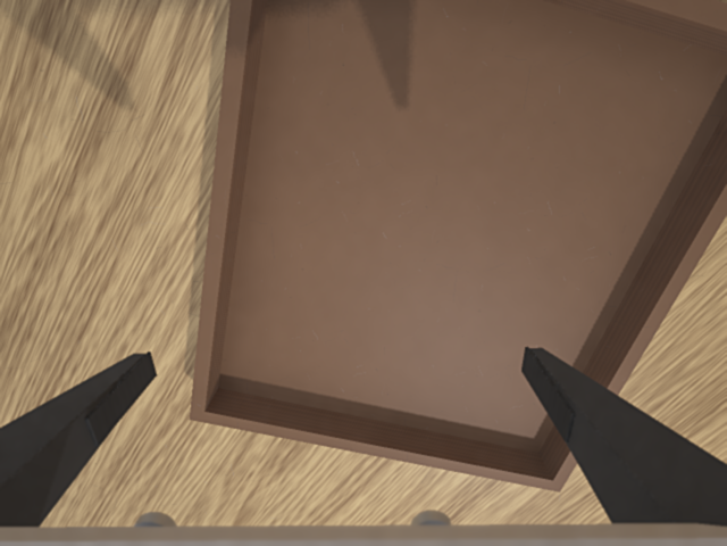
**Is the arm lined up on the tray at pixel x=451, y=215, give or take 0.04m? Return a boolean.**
False

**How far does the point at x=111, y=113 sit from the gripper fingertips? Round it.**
0.16m.

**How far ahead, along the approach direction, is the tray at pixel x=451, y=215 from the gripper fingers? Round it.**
0.09m.

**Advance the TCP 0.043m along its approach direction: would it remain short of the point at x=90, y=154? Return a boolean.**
True

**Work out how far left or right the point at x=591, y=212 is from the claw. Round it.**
Right: 0.12m.

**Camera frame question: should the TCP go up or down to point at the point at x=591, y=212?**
Up.

